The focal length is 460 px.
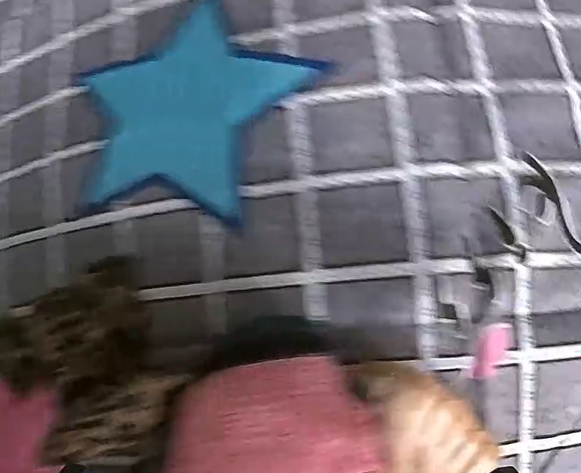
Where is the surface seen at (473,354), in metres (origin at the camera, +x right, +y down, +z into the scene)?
(0.072, 0.044, 0.166)

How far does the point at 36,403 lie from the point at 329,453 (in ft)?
0.475

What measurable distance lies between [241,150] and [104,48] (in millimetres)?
107

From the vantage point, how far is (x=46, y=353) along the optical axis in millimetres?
149

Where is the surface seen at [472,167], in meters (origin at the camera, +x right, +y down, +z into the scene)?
(0.074, -0.031, 0.177)

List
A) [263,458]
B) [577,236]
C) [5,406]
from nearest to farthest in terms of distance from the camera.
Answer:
[263,458] < [577,236] < [5,406]

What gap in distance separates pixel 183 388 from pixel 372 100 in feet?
0.450

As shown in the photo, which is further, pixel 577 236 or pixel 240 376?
pixel 577 236

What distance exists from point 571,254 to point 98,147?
22.1 centimetres

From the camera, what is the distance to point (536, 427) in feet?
0.515

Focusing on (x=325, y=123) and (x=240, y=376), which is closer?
(x=240, y=376)

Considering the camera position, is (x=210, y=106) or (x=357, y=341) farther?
(x=210, y=106)

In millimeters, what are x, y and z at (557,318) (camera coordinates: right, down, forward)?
(108, 28, 161)

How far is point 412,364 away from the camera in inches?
6.72

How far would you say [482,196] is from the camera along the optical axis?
17.5cm

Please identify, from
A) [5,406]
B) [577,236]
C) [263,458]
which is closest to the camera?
[263,458]

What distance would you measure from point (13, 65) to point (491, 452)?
12.90 inches

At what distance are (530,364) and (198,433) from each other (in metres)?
0.130

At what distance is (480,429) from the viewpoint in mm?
146

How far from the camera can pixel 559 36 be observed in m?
0.176

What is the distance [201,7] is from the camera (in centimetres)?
21.4

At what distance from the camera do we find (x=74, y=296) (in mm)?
175

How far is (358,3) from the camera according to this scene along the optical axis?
0.197 m
